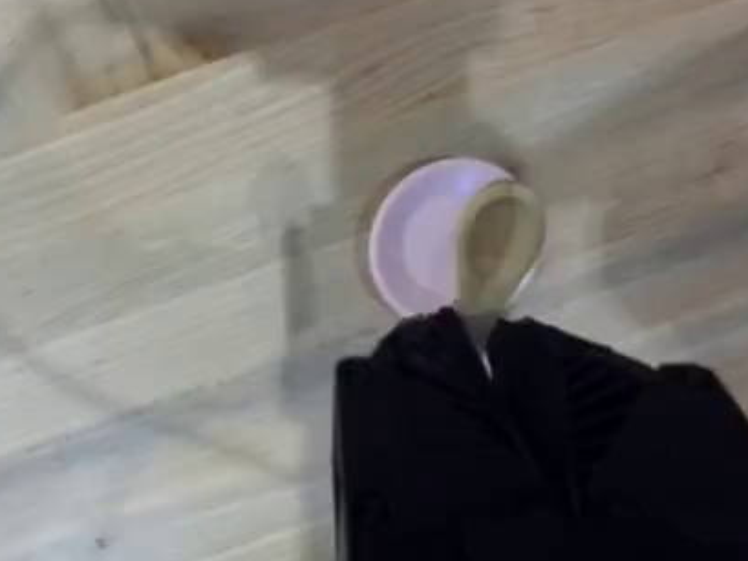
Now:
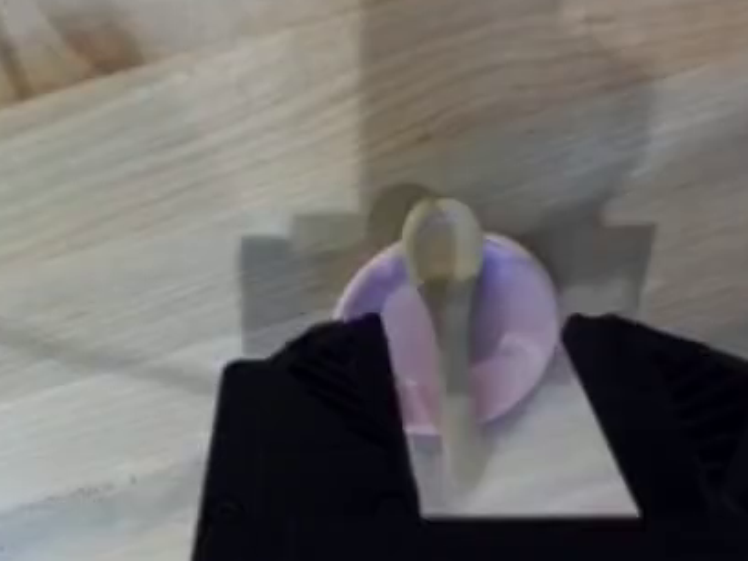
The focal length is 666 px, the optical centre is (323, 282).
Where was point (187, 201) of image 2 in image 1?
[264, 151]
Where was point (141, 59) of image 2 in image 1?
[233, 50]
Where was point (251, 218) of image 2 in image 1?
[309, 162]
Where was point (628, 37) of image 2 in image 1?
[564, 19]
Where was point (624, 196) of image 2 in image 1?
[578, 136]
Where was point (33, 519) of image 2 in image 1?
[143, 423]
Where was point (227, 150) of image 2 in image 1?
[292, 112]
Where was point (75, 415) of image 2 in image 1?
[180, 328]
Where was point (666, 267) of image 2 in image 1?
[618, 191]
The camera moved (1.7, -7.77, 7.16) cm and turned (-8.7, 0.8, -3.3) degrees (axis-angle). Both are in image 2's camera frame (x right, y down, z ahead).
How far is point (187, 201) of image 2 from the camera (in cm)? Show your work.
Same point in image 1: (264, 151)
Lens distortion: small
With the camera's turn undone = (264, 151) rotated by (8.7, -0.8, 3.3) degrees = (263, 38)
Shift in y = 38 - 201 = -163 px
Pixels from centre = 38 - 282 = -244 px
Depth = (focal length × move down - pixels from centre × move ahead) / shift = (666 × (-7.77) - (-244) × 7.16) / (-163) = (-5174.82 - (-1747.04)) / (-163) = -3427.78 / (-163) = 21.0 cm
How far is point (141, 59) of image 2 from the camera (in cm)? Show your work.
Same point in image 1: (233, 50)
Lens distortion: small
With the camera's turn undone = (233, 50) rotated by (8.7, -0.8, 3.3) degrees = (234, -77)
Shift in y = -77 - 59 = -136 px
Pixels from centre = -77 - 282 = -359 px
Depth = (focal length × move down - pixels from centre × move ahead) / shift = (666 × (-7.77) - (-359) × 7.16) / (-136) = (-5174.82 - (-2570.44)) / (-136) = -2604.38 / (-136) = 19.1 cm
